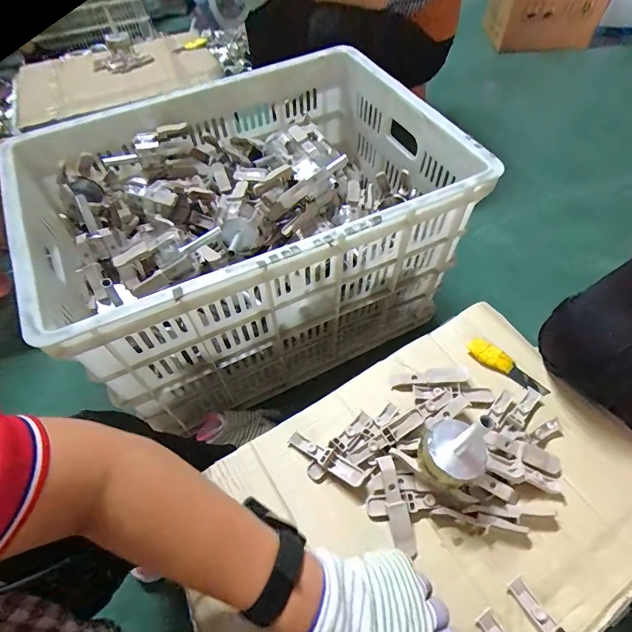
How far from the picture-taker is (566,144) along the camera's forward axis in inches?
60.02

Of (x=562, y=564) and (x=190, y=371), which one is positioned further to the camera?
(x=190, y=371)

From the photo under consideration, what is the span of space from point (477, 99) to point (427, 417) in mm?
1404

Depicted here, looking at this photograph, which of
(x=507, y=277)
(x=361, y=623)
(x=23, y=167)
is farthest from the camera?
(x=507, y=277)

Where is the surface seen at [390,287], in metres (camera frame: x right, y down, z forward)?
(0.136, -0.052, 0.713)

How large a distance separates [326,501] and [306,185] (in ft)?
1.448

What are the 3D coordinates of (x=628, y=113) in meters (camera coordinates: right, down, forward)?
(1.112, -0.720, 1.407)

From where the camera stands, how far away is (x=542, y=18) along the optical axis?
157.6cm

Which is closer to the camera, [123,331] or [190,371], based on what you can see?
[123,331]

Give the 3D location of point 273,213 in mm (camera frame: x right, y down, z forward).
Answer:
(-70, -169, 650)

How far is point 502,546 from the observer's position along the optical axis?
0.404 meters

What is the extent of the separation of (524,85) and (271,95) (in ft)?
3.551

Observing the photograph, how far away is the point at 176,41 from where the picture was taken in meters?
0.956

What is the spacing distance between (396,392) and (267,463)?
185 millimetres

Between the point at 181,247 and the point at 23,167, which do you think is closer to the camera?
the point at 181,247

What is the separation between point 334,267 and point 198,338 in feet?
0.746

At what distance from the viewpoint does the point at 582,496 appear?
0.433 metres

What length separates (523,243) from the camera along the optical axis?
1.085 meters

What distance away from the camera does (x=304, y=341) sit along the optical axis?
2.376 ft

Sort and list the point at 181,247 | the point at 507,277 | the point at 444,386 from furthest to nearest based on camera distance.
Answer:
the point at 507,277
the point at 181,247
the point at 444,386

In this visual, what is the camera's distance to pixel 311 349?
752 millimetres

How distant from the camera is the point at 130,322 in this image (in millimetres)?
462

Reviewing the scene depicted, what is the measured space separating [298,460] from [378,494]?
0.099m
